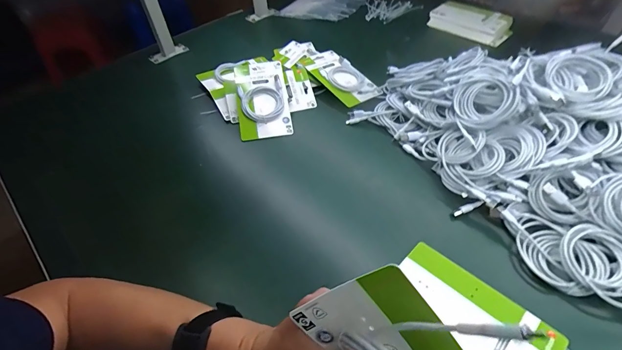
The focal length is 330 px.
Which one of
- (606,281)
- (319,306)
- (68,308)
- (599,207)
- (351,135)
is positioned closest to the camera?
(319,306)

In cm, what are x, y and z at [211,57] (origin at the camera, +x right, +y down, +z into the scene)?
(-23.9, -28.3, 79.7)

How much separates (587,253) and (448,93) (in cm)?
30.5

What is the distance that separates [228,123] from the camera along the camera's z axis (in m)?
0.665

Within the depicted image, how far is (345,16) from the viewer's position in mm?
917

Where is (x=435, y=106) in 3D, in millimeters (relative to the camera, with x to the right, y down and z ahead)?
(222, -121, 589)

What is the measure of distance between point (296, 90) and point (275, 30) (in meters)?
0.341

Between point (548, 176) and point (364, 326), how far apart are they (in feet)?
1.254

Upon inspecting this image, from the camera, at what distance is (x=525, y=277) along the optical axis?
0.443 metres

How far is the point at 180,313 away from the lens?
1.115 ft

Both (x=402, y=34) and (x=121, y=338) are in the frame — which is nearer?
(x=121, y=338)

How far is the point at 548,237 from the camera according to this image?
0.440 meters

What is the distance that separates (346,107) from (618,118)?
41.2cm

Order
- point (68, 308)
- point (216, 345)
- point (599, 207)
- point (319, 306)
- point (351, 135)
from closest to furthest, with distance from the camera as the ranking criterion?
point (319, 306) < point (216, 345) < point (68, 308) < point (599, 207) < point (351, 135)

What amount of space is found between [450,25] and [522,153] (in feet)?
1.601

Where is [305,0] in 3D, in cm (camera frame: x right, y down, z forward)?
(-1.7, -51.5, 97.6)

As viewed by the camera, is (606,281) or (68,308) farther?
(606,281)

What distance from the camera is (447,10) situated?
0.838 metres

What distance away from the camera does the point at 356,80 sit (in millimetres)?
693

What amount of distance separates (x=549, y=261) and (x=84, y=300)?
54.5 centimetres

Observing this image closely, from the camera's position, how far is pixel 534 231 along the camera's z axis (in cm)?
45.0

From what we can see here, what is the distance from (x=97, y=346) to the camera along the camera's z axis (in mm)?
329

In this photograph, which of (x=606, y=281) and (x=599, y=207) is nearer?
(x=606, y=281)
